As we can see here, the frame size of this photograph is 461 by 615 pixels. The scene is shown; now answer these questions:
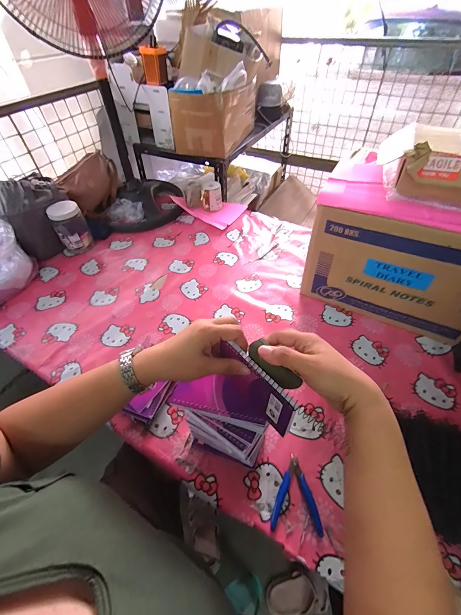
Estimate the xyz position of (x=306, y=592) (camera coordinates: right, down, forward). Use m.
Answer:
(0.241, 0.908, 0.890)

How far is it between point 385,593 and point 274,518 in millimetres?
290

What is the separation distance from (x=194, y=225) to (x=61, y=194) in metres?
0.46

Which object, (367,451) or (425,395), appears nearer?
(367,451)

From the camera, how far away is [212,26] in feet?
3.06

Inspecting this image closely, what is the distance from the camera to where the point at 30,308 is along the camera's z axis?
2.698ft

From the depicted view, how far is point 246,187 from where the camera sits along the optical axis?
137.3 cm

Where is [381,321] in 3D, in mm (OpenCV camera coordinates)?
(406, 36, 750)

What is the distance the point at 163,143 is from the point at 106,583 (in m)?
1.35

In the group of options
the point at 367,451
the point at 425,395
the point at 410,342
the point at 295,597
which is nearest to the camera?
the point at 367,451

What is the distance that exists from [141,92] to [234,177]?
50.8 cm

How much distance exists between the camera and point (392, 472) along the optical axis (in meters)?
0.26

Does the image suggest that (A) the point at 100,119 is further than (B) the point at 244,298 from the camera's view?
Yes

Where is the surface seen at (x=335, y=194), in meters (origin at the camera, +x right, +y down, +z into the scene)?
(0.229, -0.248, 0.610)

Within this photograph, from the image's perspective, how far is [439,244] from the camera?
545 mm

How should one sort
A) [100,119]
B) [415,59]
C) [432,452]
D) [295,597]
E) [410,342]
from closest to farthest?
[432,452] < [410,342] < [295,597] < [100,119] < [415,59]

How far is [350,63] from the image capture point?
1.35 meters

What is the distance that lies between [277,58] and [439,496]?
1.84 meters

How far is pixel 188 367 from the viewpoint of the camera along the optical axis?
332 mm

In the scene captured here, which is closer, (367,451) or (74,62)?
(367,451)

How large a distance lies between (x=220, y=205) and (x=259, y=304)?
544mm

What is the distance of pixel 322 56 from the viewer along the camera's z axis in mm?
1380

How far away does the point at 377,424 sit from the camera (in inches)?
10.93
